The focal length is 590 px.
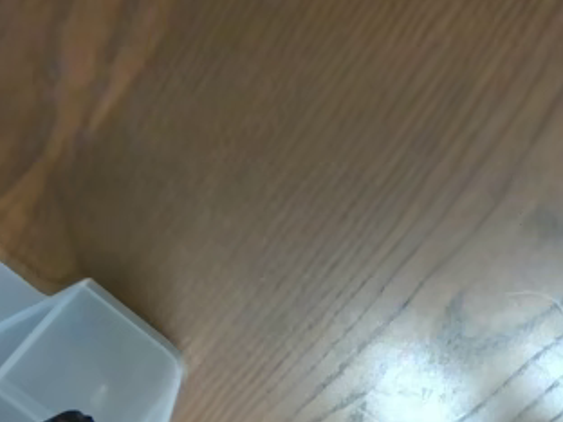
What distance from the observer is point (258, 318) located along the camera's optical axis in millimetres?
289

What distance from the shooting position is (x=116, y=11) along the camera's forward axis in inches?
10.50

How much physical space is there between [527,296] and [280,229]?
0.126m

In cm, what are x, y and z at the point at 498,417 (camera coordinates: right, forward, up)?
(11.4, 28.8, -10.9)

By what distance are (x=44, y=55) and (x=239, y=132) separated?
88 millimetres

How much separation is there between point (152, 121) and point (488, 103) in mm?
150

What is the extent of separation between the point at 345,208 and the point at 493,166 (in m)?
0.072

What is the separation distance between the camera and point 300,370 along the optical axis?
0.961 feet

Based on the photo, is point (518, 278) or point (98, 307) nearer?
point (518, 278)

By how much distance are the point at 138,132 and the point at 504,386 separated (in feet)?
0.712

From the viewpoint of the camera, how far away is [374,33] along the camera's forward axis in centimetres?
25.7

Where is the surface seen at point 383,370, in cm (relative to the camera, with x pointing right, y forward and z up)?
(5.2, 28.9, -8.1)

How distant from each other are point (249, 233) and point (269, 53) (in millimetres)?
82

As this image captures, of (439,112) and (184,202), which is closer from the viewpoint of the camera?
(439,112)

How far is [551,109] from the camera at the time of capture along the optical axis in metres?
0.255

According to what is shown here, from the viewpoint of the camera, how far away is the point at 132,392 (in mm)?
302

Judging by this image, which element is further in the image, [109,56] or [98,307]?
[98,307]

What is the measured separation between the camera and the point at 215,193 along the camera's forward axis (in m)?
0.279

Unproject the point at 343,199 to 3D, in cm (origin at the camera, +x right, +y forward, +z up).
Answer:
(3.0, 27.3, 0.5)

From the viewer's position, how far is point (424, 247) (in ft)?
0.898

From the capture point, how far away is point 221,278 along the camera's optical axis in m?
0.287
